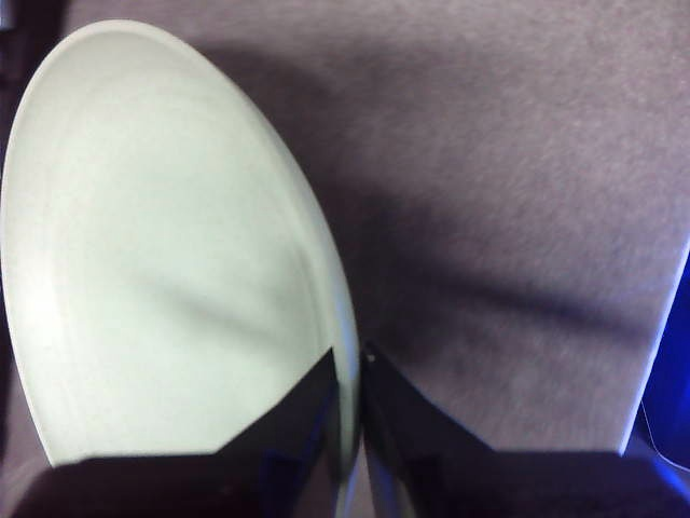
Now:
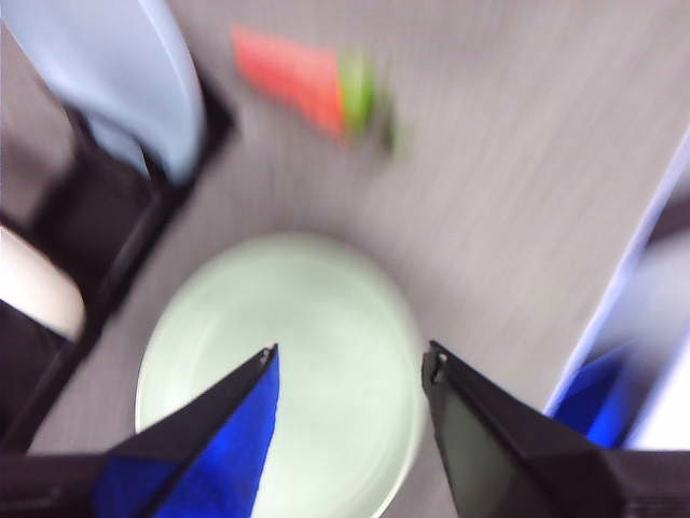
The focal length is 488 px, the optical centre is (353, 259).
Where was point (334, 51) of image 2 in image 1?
out of view
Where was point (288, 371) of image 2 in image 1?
[239, 269]
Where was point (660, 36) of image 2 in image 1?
out of view
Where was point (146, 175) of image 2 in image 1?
out of view
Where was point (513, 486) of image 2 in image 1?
on the gripper
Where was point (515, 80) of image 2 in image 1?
out of view
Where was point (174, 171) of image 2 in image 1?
out of view
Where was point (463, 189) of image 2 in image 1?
out of view
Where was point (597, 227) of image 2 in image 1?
out of view
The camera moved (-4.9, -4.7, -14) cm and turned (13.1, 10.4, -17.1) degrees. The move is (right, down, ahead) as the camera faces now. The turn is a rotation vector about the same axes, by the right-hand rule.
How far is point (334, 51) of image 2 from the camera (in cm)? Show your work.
Same point in image 1: out of view, so can't triangulate
Estimated depth ~ 39.9 cm
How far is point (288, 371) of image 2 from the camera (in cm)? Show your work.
Same point in image 1: (239, 269)
Lens distortion: small
With the camera's turn undone = (239, 269) rotated by (-13.1, -10.4, 17.1) degrees = (122, 334)
Disparity in x = 122 - 288 = -166 px
Pixels from centre = 122 - 353 = -231 px
Depth = (focal length * move right - pixels from centre * move ahead) / disparity = (488 * (-4.9) - (-231) * (-14)) / (-166) = (-2391.2 - 3234) / (-166) = -5625.2 / (-166) = 33.9 cm
